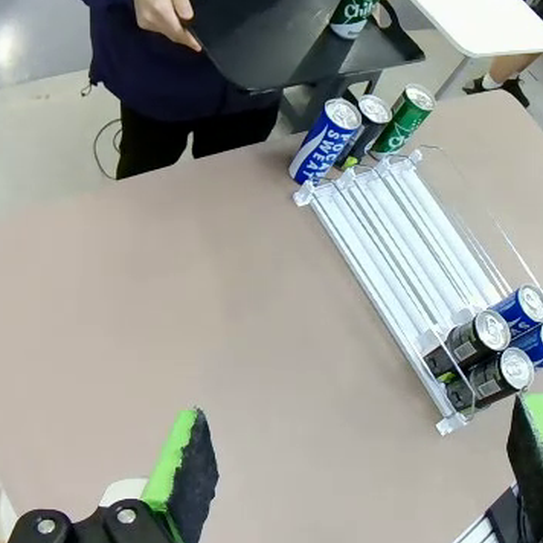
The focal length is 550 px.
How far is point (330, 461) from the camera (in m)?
0.60
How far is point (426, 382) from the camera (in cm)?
69.8
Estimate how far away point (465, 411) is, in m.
0.67
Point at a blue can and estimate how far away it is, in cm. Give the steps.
Pixel: (525, 308)
Endpoints: (511, 292), (534, 327)
Size in the image = sqrt((534 - 511)^2 + (327 - 292)^2) = 42 px
Physical size ≈ 5.2 cm
Depth = focal length * physical size / size in the image = 550 * 5.2 / 42 = 68.1 cm
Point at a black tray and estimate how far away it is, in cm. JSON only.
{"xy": [261, 11], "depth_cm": 70.3}
